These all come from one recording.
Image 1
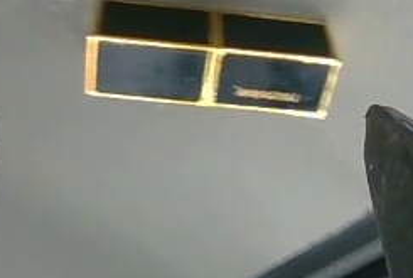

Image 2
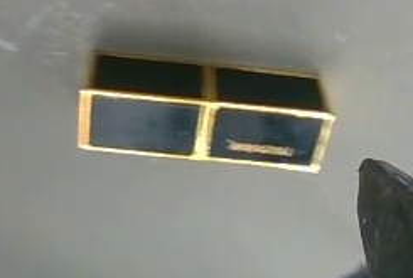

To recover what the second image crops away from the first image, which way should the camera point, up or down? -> down
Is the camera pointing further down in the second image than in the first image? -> no
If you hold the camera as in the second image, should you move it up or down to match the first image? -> down
